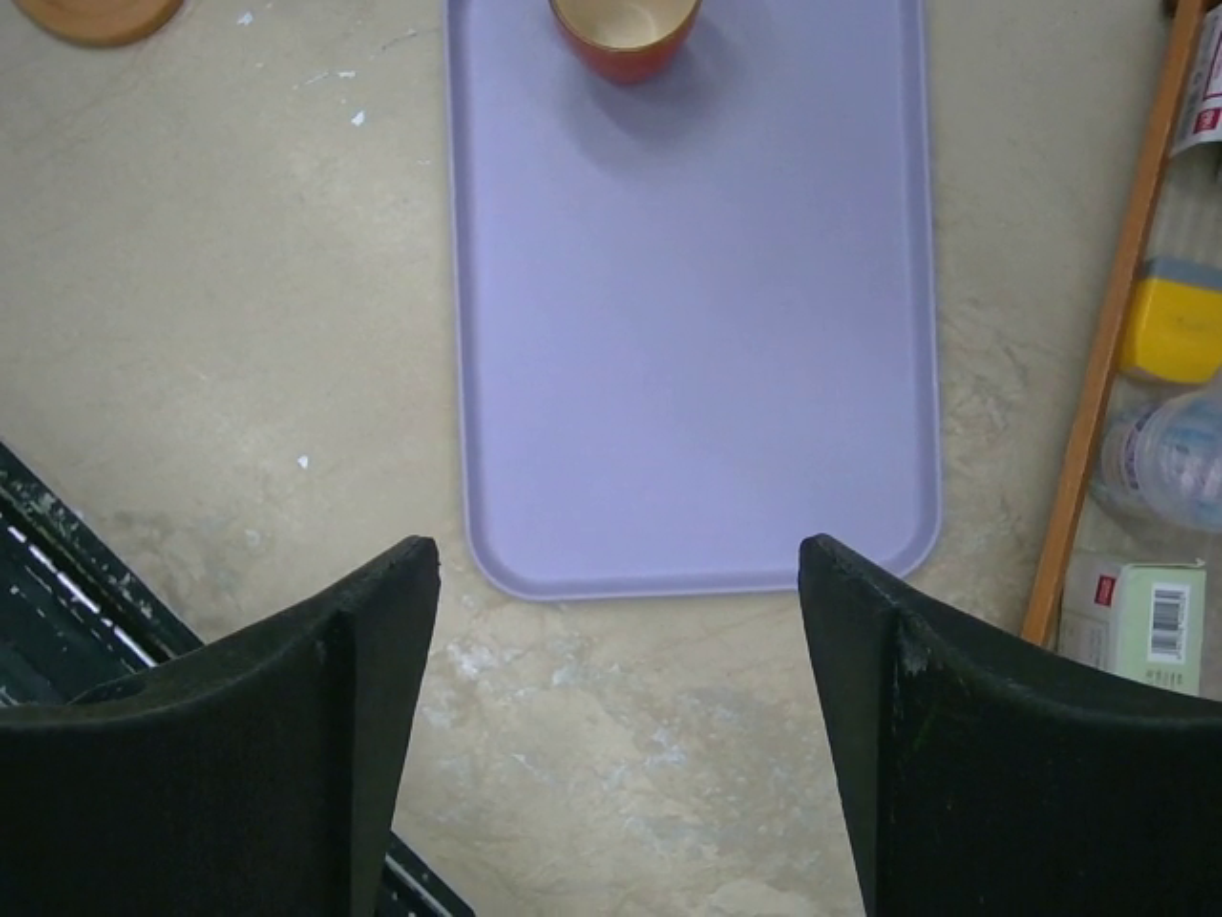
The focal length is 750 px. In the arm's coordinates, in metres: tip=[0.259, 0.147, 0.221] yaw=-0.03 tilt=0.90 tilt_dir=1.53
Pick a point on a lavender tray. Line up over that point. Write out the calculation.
Lavender tray: pixel (694, 249)
Spot straight below the gripper: (616, 505)
Error right in the picture: about 0.037 m
Error up in the picture: about 0.121 m
Picture right, in the arm's axes = (cos(yaw), sin(yaw)) = (cos(-0.03), sin(-0.03)) = (1.000, -0.030)
Picture up, in the arm's axes = (-sin(yaw), cos(yaw)) = (0.030, 1.000)
Move = error right * picture right + error up * picture up = 0.037 * (1.000, -0.030) + 0.121 * (0.030, 1.000) = (0.041, 0.120) m
Goal = tip + move = (0.259, 0.147) + (0.041, 0.120) = (0.300, 0.267) m
Length of the move = sqrt(0.041^2 + 0.120^2) = 0.127 m
Lined up before moving (within 0.02 m)? 0.127 >= 0.02, so no
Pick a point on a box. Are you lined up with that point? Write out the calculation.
Box: pixel (1131, 616)
Spot straight below the gripper: (616, 505)
Error right in the picture: about 0.211 m
Error up in the picture: about -0.045 m
Picture right, in the arm's axes = (cos(yaw), sin(yaw)) = (cos(-0.03), sin(-0.03)) = (1.000, -0.030)
Picture up, in the arm's axes = (-sin(yaw), cos(yaw)) = (0.030, 1.000)
Move = error right * picture right + error up * picture up = 0.211 * (1.000, -0.030) + (-0.045) * (0.030, 1.000) = (0.210, -0.051) m
Goal = tip + move = (0.259, 0.147) + (0.210, -0.051) = (0.469, 0.096) m
Length of the move = sqrt(0.210^2 + (-0.051)^2) = 0.216 m
Lined up (within 0.02 m)? 0.216 >= 0.02, so no
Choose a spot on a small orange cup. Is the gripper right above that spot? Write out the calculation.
Small orange cup: pixel (625, 39)
Spot straight below the gripper: (616, 505)
Error right in the picture: about 0.004 m
Error up in the picture: about 0.189 m
Picture right, in the arm's axes = (cos(yaw), sin(yaw)) = (cos(-0.03), sin(-0.03)) = (1.000, -0.030)
Picture up, in the arm's axes = (-sin(yaw), cos(yaw)) = (0.030, 1.000)
Move = error right * picture right + error up * picture up = 0.004 * (1.000, -0.030) + 0.189 * (0.030, 1.000) = (0.010, 0.189) m
Goal = tip + move = (0.259, 0.147) + (0.010, 0.189) = (0.269, 0.336) m
Length of the move = sqrt(0.010^2 + 0.189^2) = 0.189 m
Lined up (within 0.02 m)? 0.189 >= 0.02, so no
